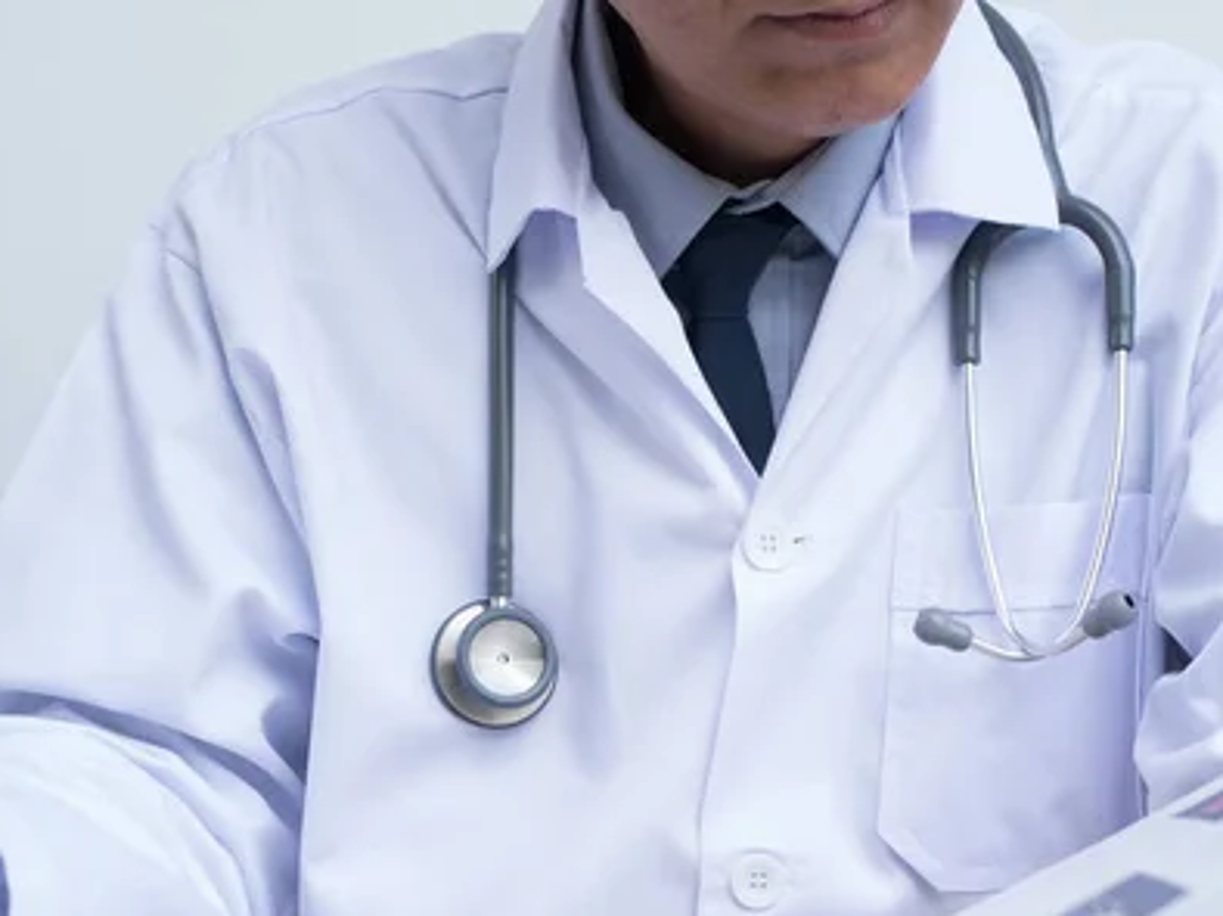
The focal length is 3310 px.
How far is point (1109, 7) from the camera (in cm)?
158.2
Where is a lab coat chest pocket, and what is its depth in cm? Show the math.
Pixel: (1010, 718)
Edges: (979, 892), (1038, 504)
Apparent span = sqrt((1038 - 979)**2 + (892 - 504)**2) = 392 px
True span ~ 14.3 cm
Distance from the camera = focal length * true span / apparent span = 3310 * 14.3 / 392 = 120.7 cm
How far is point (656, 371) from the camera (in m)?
1.21
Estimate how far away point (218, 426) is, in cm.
123.5
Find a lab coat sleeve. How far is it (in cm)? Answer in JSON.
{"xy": [138, 653], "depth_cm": 117.5}
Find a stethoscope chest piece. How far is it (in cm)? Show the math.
Pixel: (495, 666)
Edges: (442, 625), (544, 706)
Apparent span = sqrt((544 - 442)**2 + (706 - 625)**2) = 130 px
True span ~ 4.7 cm
Distance from the camera = focal length * true span / apparent span = 3310 * 4.7 / 130 = 119.7 cm
